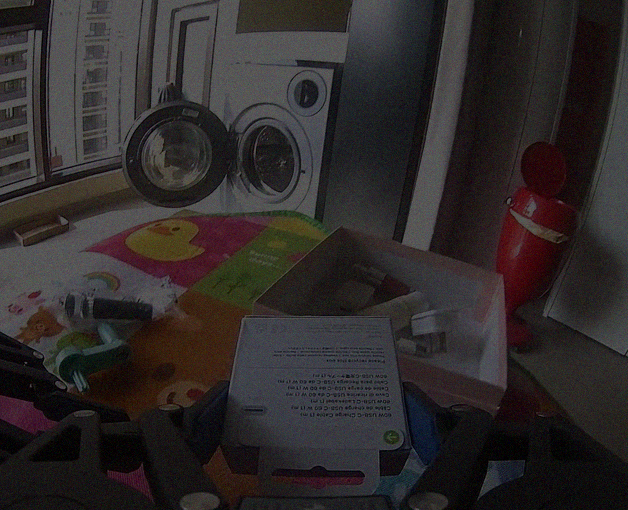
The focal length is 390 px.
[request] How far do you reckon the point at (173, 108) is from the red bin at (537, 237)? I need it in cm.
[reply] 151 centimeters
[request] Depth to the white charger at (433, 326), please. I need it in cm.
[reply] 35 centimeters
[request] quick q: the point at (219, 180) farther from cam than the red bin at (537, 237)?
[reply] yes
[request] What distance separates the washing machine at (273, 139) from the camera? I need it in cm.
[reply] 171 centimeters
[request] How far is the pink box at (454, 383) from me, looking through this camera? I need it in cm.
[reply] 24 centimeters
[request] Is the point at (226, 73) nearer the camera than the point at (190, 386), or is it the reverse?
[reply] the point at (190, 386)
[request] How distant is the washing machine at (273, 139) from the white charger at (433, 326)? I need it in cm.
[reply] 151 centimeters
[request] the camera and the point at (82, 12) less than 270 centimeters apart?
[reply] yes
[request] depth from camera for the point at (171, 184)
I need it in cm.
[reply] 169 centimeters
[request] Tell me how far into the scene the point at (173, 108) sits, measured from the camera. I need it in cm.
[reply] 155 centimeters
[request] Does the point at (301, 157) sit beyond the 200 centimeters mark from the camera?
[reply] no
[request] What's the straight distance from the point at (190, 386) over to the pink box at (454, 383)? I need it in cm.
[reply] 21 centimeters
